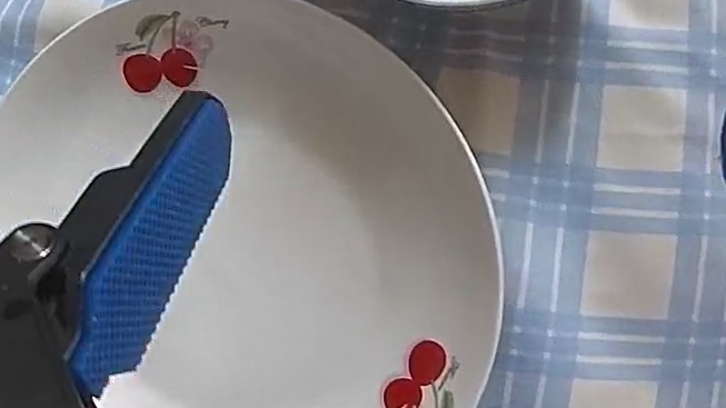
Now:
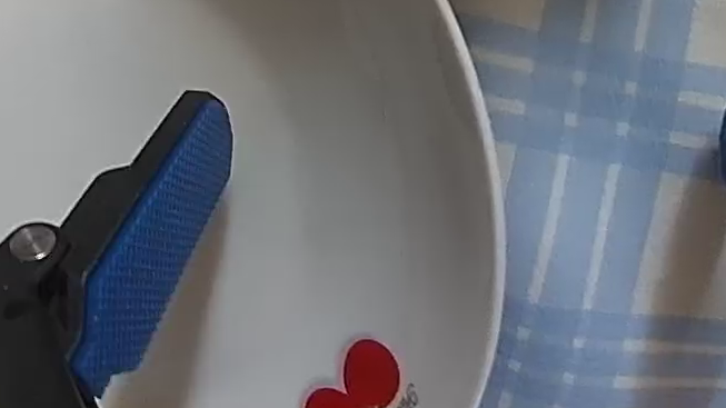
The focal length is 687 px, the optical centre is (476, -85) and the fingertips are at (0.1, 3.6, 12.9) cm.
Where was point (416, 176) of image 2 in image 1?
[447, 235]
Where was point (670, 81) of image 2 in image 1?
[588, 178]
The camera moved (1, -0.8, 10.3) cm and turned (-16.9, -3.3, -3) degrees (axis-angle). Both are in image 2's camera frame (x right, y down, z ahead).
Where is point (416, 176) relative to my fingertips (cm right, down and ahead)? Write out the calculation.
Same point in image 1: (447, 235)
Lens distortion: too large to triangulate
Depth: about 11.2 cm
Right of the camera: about -1.0 cm
Down from the camera: about 4.5 cm
Offset = (right, down, depth) - fingertips = (-1.0, 4.5, 11.2) - (0.1, 3.6, 12.9) = (-1.1, 0.9, -1.7) cm
Between the fingers? yes
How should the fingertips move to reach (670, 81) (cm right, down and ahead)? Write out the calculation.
Same point in image 1: (588, 178)
Lens distortion: too large to triangulate
Depth: about 12.3 cm
Right of the camera: about 3.7 cm
Down from the camera: about 3.1 cm
Offset = (right, down, depth) - fingertips = (3.7, 3.1, 12.3) - (0.1, 3.6, 12.9) = (3.6, -0.5, -0.6) cm
Between the fingers? maybe
